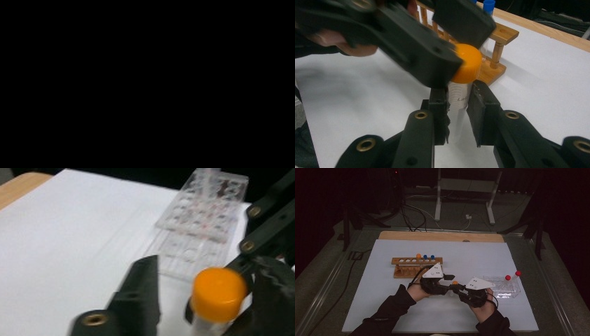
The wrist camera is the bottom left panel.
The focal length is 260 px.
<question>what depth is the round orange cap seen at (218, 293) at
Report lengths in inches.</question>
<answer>The camera is 3.7 inches from the round orange cap seen at (218, 293).</answer>
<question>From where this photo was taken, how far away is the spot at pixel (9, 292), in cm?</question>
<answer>Estimated at 31.0 centimeters.</answer>
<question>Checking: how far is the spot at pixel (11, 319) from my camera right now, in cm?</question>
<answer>Roughly 28.1 centimeters.</answer>
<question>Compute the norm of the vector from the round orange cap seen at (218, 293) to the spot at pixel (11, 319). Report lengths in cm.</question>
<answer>Straight line: 25.5 centimeters.</answer>
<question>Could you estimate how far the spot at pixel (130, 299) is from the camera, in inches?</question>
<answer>Its depth is about 3.0 inches.</answer>
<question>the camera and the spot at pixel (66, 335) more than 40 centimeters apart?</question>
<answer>no</answer>
